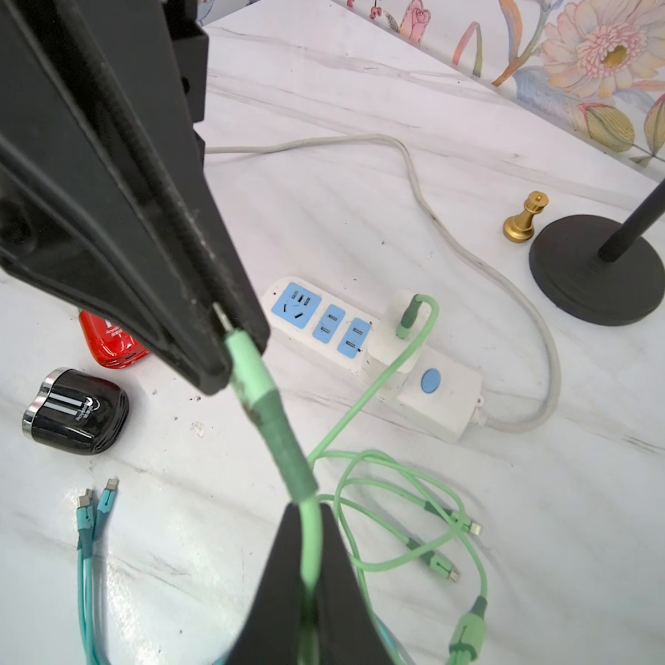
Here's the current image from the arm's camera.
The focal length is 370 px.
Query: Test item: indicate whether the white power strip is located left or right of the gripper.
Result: Right.
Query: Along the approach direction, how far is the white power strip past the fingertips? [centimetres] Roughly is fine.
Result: About 17 cm.
